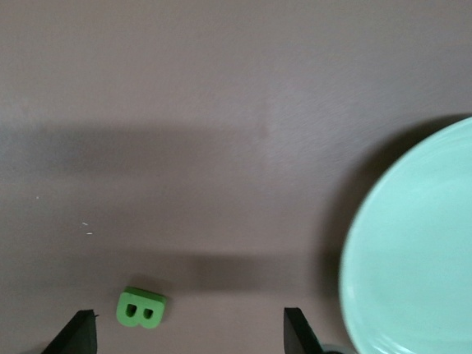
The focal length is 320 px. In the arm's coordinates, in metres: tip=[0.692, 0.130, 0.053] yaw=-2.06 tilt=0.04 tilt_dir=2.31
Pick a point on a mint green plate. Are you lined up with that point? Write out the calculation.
Mint green plate: pixel (407, 264)
Going straight down, the gripper lands at: (195, 271)
Gap right in the image ≈ 0.143 m
Gap up in the image ≈ 0.005 m
Image right, in the arm's axes = (cos(yaw), sin(yaw)) = (cos(-2.06), sin(-2.06)) = (-0.470, -0.883)
Image up, in the arm's axes = (-sin(yaw), cos(yaw)) = (0.883, -0.470)
Move = gap right × image right + gap up × image up = 0.143 × (-0.470, -0.883) + 0.005 × (0.883, -0.470) = (-0.063, -0.129) m
New position = tip + move = (0.692, 0.130) + (-0.063, -0.129) = (0.629, 0.001) m
Length of the move = √((-0.063)² + (-0.129)²) = 0.144 m
Lined up (within 0.02 m)? 0.144 ≥ 0.02, so no
